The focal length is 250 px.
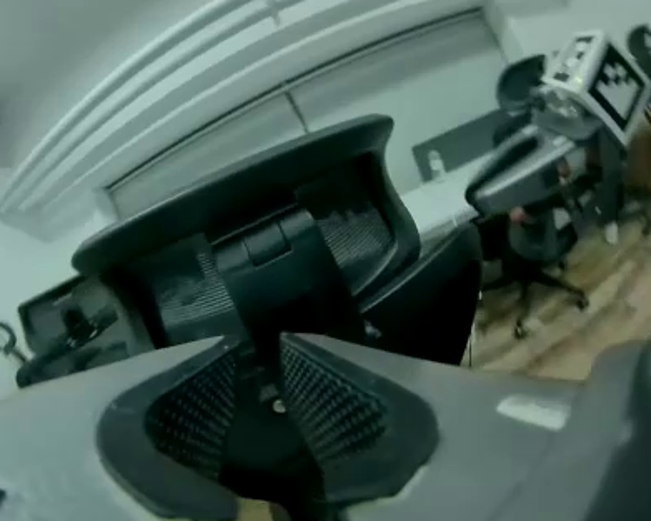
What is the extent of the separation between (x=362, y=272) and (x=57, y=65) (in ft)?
9.076

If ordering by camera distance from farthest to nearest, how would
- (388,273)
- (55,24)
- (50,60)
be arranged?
(50,60) > (55,24) > (388,273)

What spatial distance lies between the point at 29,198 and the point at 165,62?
1792 millimetres

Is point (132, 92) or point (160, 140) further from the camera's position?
point (160, 140)

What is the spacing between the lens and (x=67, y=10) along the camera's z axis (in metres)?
0.629

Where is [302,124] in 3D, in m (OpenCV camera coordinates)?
(-0.120, -0.921, 1.553)

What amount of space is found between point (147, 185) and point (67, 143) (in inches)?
27.07

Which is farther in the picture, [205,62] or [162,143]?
[162,143]

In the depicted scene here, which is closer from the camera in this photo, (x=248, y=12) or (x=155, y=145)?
(x=248, y=12)

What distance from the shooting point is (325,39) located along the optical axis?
4.043 feet

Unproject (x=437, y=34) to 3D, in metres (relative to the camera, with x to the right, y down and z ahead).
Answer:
(0.938, -1.556, 1.411)

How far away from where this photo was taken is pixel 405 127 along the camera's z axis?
1.628 m

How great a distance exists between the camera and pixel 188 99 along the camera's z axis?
126.1 cm

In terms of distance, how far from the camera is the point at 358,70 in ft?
4.809

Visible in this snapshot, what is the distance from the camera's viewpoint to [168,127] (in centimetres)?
130.8

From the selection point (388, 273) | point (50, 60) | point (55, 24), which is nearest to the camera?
point (388, 273)

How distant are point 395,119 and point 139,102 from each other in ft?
5.758

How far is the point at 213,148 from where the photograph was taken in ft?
5.040

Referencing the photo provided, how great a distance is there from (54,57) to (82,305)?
2.454m

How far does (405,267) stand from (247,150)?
162.8 centimetres

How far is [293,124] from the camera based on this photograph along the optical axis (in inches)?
60.95

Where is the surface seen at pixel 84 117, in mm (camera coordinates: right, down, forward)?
(-1289, -771, 809)

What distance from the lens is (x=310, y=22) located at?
1.112 metres
